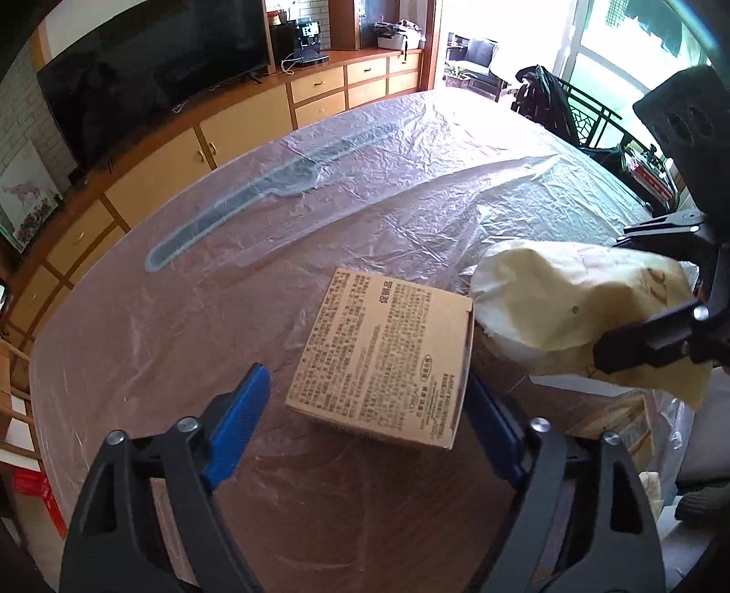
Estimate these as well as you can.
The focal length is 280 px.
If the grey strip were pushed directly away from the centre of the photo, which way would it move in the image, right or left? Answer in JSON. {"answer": "left"}
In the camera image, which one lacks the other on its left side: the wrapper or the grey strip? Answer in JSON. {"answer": "the grey strip"}
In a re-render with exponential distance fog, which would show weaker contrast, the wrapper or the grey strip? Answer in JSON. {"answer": "the grey strip"}
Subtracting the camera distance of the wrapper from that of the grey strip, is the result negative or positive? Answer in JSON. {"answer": "positive"}
